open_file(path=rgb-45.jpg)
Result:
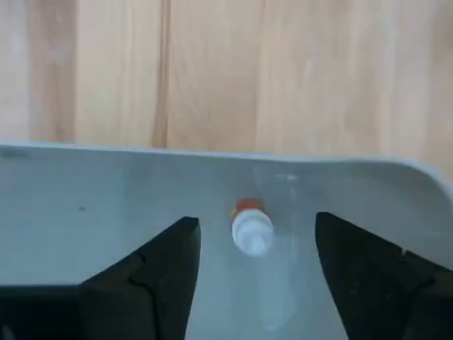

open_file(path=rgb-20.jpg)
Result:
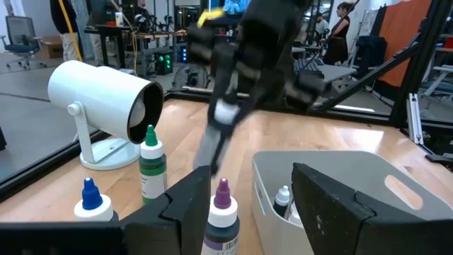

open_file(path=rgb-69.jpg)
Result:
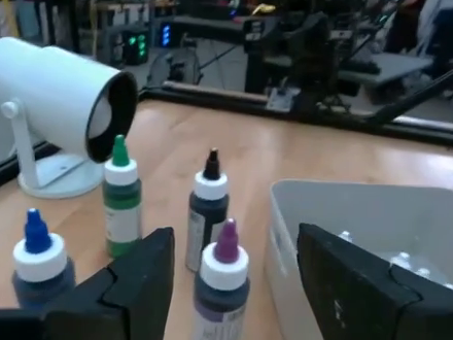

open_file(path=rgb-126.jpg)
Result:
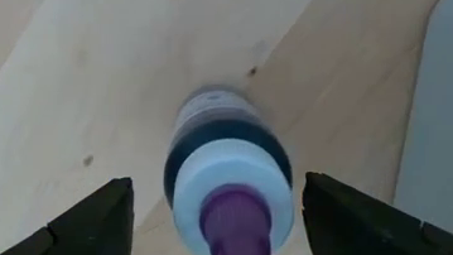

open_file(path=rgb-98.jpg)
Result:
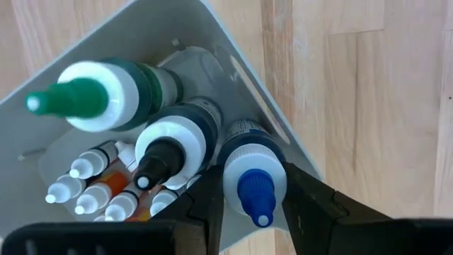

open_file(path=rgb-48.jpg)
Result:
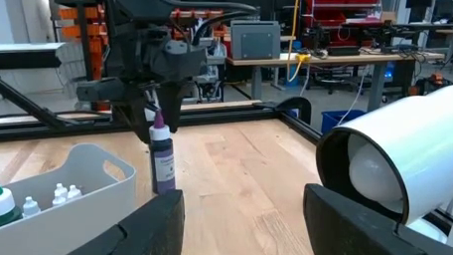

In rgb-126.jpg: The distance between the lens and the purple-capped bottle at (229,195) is 9.4 centimeters.
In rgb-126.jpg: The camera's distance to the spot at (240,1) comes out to 17.5 centimeters.
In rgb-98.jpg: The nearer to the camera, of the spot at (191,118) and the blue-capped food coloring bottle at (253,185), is the blue-capped food coloring bottle at (253,185).
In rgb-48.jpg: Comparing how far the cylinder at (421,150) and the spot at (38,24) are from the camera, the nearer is the cylinder at (421,150).
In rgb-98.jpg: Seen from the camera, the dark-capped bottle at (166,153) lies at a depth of 9.7 centimeters.
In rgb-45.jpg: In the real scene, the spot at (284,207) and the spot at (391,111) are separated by 7.9 centimeters, point to point.
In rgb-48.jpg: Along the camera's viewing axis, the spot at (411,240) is 6.6 centimeters out.
